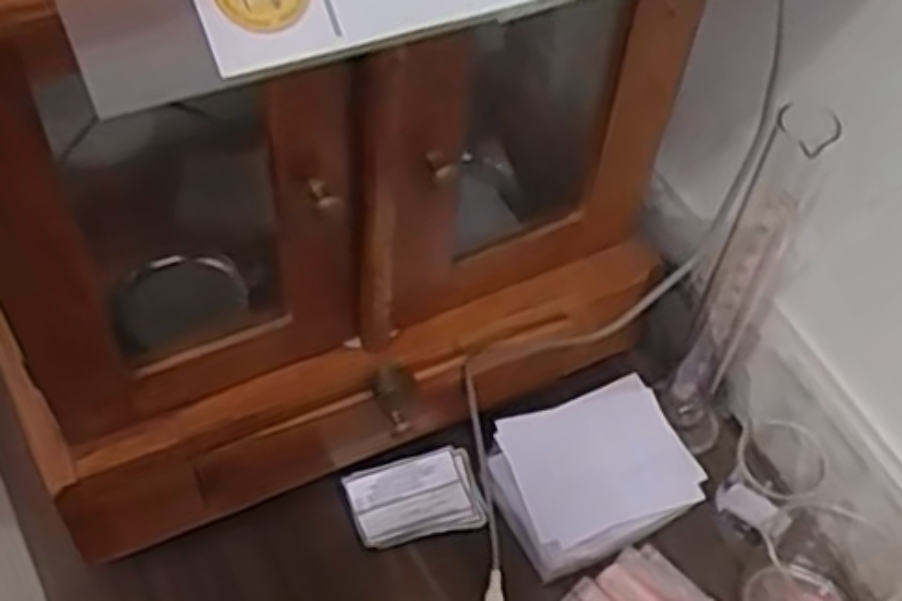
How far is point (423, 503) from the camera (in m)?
0.682
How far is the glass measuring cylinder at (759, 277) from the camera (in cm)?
63.1
